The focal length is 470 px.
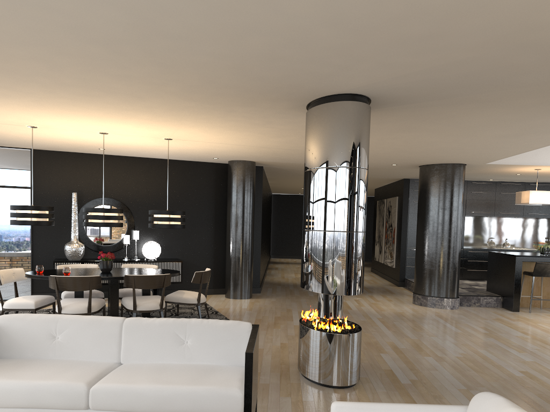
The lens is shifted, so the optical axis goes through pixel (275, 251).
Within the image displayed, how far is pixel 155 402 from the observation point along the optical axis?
2922mm

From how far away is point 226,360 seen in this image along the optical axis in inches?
138

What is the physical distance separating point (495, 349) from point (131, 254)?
6557 mm

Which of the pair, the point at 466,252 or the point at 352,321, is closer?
the point at 352,321

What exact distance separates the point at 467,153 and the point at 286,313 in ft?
12.9

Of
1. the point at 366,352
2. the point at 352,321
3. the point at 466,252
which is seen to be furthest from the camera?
the point at 466,252

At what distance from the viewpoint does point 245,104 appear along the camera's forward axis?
479cm

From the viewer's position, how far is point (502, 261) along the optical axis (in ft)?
30.7

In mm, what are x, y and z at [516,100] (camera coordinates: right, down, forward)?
(2209, -1386, 4338)

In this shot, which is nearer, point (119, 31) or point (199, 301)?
point (119, 31)

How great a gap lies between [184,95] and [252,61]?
48.4 inches

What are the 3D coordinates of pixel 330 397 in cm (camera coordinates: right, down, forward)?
(49, 131, 424)

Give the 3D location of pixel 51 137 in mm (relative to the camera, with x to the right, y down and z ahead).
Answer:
(-3395, -1729, 7195)

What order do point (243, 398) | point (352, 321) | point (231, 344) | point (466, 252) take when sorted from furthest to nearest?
point (466, 252)
point (352, 321)
point (231, 344)
point (243, 398)

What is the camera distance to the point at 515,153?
24.4 ft

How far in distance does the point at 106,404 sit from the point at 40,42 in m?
2.46

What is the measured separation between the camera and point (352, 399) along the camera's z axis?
4.21 m

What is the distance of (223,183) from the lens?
9.81m

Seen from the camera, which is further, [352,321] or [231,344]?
[352,321]

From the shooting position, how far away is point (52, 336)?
140 inches

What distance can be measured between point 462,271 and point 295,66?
9741mm

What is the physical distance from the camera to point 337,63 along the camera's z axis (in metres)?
3.48

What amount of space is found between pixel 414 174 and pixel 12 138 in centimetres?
803
